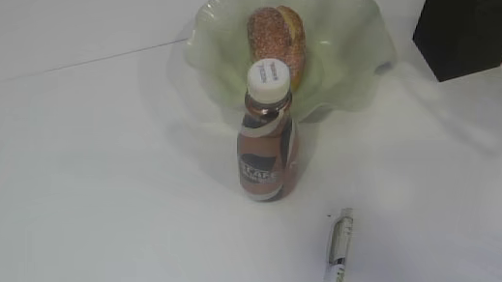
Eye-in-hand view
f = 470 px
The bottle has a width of 4.6 centimetres.
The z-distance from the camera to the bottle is 39.7 centimetres.
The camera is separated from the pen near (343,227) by 45.4 centimetres.
